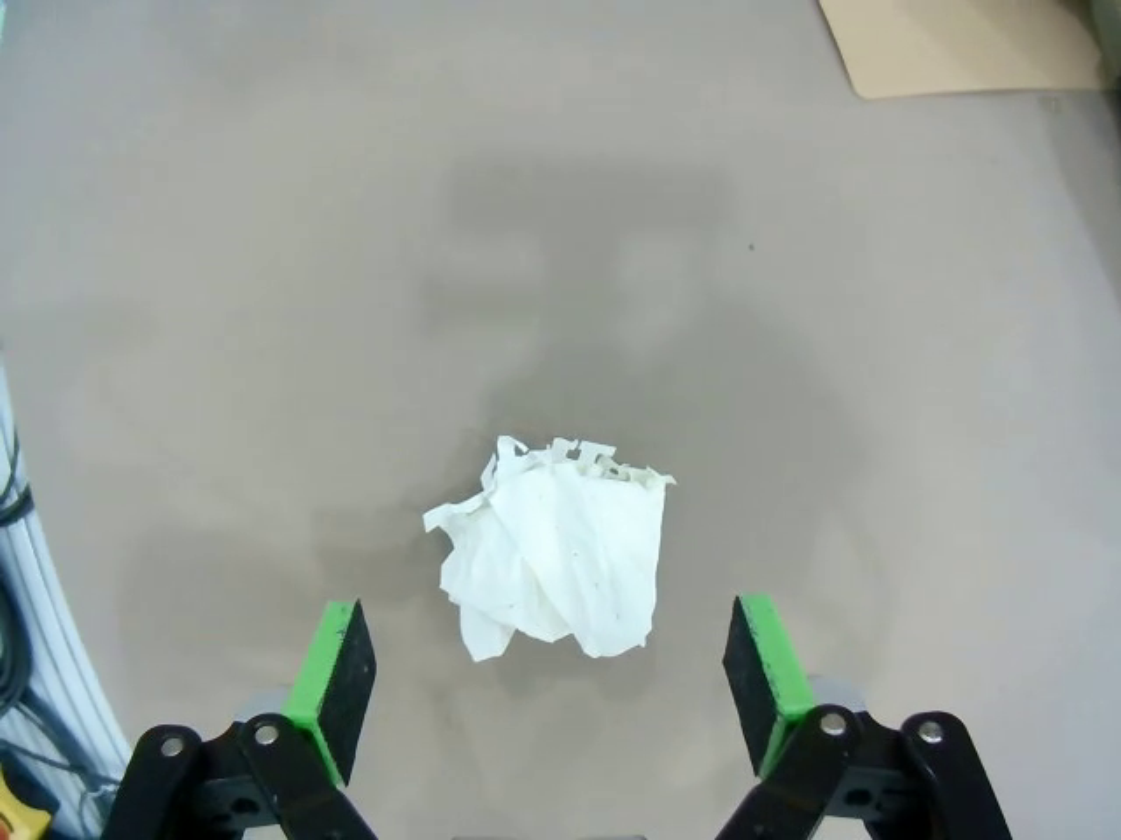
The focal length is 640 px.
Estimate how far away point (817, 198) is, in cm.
16.9
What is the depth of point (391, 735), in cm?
20.1
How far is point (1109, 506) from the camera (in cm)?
18.2
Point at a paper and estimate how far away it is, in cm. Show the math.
Position in the image: (550, 560)
Edges: (454, 546), (657, 558)
Size in pixels = sqrt((657 - 454)^2 + (558 - 546)^2) = 203 px
Physical size ≈ 5.6 cm
Depth = focal length * physical size / size in pixels = 640 * 5.6 / 203 = 17.7 cm
